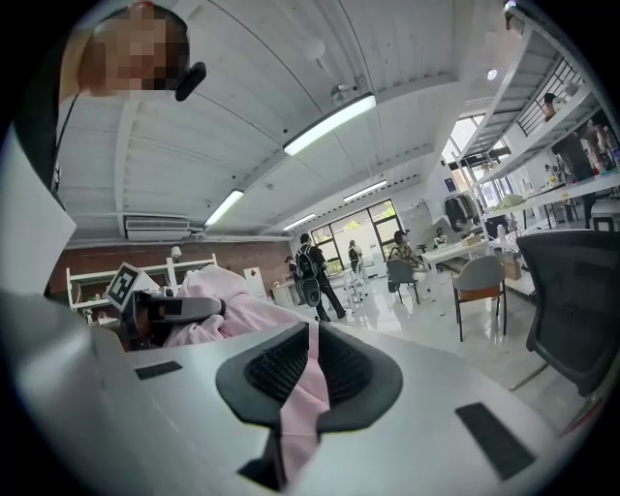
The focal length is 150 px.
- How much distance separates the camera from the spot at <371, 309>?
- 2730 mm
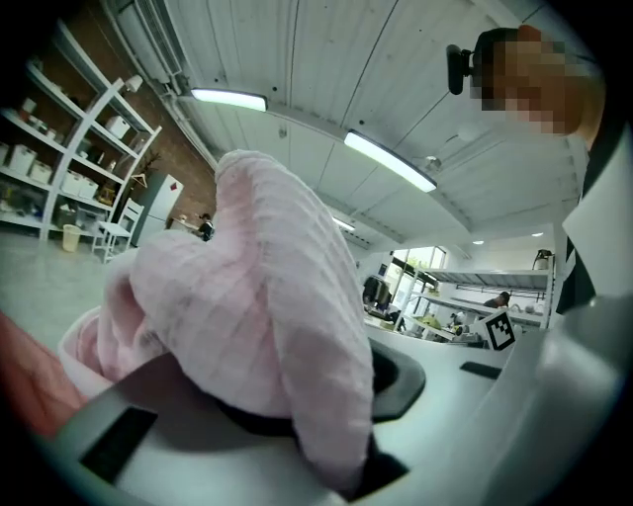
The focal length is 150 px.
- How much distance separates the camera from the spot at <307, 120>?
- 1630 mm
